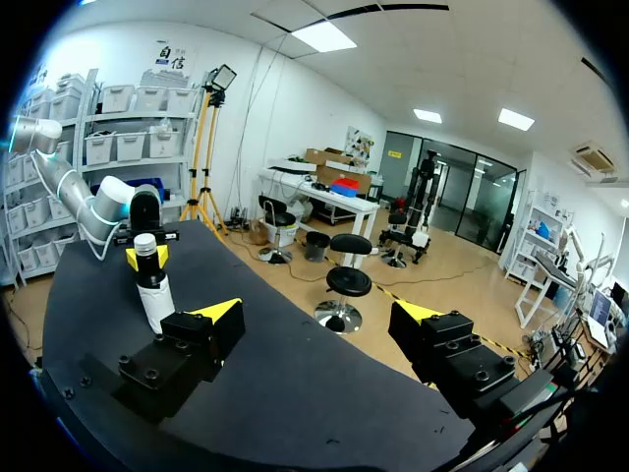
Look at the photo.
<question>Could you estimate how far the point at (436, 276) is from the camera? Measure in meters. Leave out the unit.</question>
<answer>2.35</answer>
<question>Which would the camera see as farther away: the point at (373, 226) or the point at (381, 317)?</question>
<answer>point at (373, 226)</answer>
<question>Roughly how far is the point at (436, 276) from the point at (358, 314) in the actual scene? Measure in meters. Leave out the unit.</question>
<answer>1.46</answer>
<question>What's the depth of the point at (358, 314) in this frame? Measure in meters. Leave out the unit.</question>
<answer>1.55</answer>
<question>Give me the difference in range between the point at (297, 234) and the point at (386, 270), the first being farther. Measure in meters. Leave out the unit.</question>
<answer>0.49</answer>
